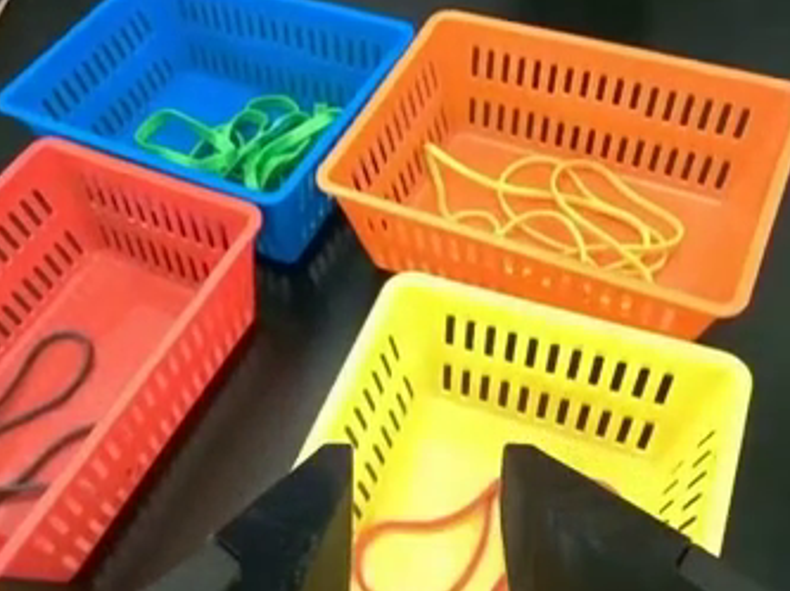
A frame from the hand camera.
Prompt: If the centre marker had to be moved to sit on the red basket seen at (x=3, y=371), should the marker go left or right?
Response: left

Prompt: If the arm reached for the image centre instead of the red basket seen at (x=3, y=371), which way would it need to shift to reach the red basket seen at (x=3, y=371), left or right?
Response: left

